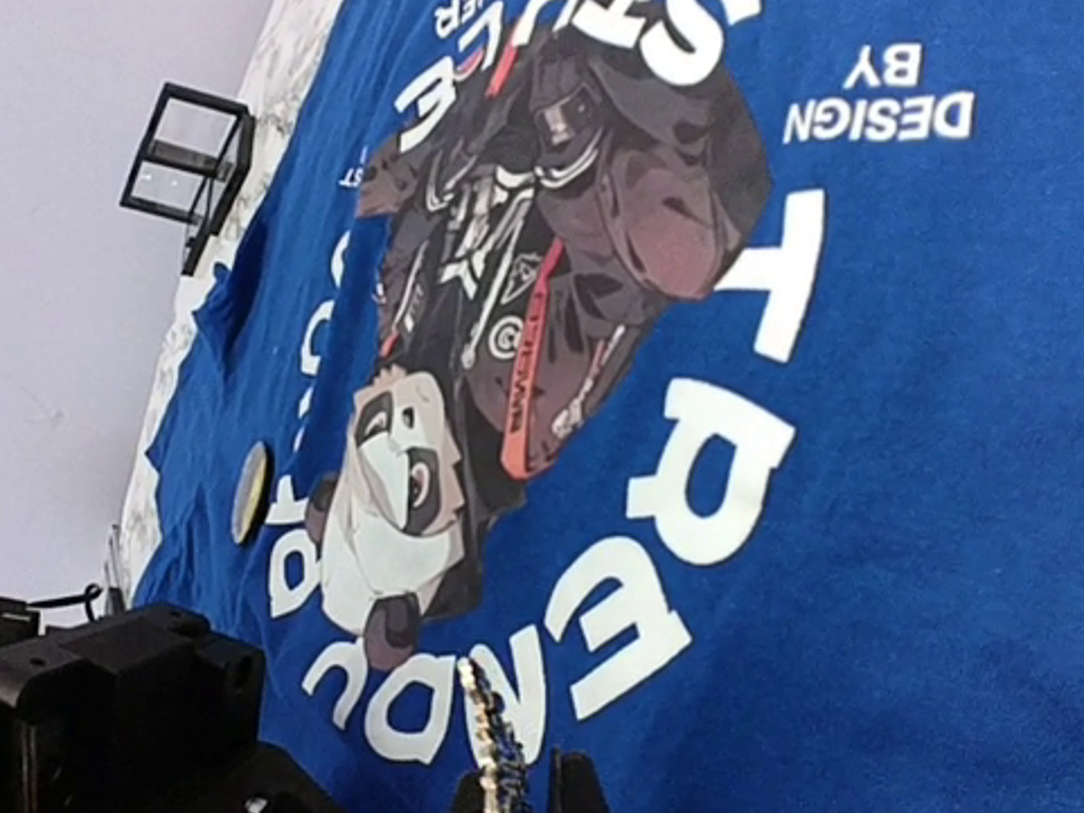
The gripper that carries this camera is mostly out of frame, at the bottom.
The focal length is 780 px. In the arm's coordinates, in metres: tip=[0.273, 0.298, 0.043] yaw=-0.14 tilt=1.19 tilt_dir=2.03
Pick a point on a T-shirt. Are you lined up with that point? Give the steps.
T-shirt: pixel (717, 325)
Spot straight below the gripper: (664, 787)
Error right in the image ≈ 0.020 m
Error up in the image ≈ 0.074 m
Image right, in the arm's axes = (cos(yaw), sin(yaw)) = (cos(-0.14), sin(-0.14)) = (0.990, -0.140)
Image up, in the arm's axes = (-sin(yaw), cos(yaw)) = (0.140, 0.990)
Move = error right × image right + error up × image up = 0.020 × (0.990, -0.140) + 0.074 × (0.140, 0.990) = (0.030, 0.070) m
Goal = tip + move = (0.273, 0.298) + (0.030, 0.070) = (0.303, 0.368) m
Distance to move = √(0.030² + 0.070²) = 0.076 m
Lined up (within 0.02 m)? 0.076 ≥ 0.02, so no
